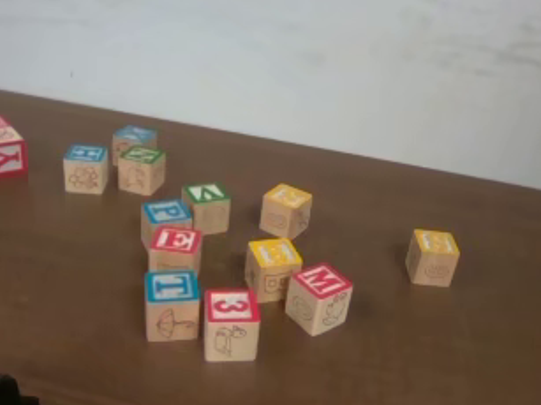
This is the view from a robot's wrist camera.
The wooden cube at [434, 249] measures 0.036 meters across.
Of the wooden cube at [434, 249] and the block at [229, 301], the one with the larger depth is the wooden cube.
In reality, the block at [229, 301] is 0.031 meters wide.
